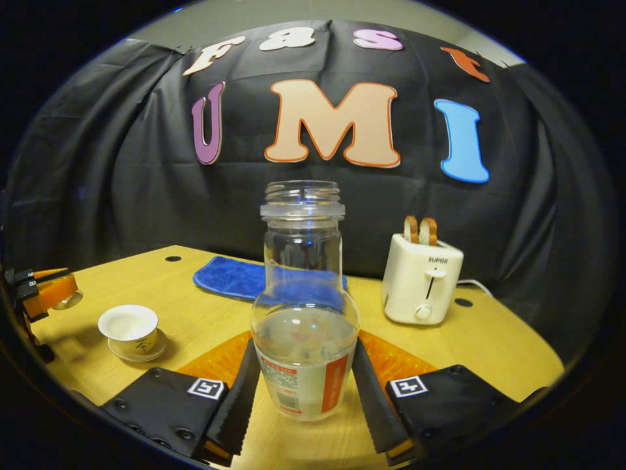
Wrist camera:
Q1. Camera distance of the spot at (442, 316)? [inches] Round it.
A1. Looks like 12in.

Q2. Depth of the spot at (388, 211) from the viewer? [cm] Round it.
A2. 51cm from the camera.

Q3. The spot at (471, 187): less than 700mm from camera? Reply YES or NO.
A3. YES.

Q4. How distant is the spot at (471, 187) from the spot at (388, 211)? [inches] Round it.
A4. The distance is about 10in.

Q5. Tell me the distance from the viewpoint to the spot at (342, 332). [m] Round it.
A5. 0.09m or so.

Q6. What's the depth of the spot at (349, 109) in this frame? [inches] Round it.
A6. Close to 18in.

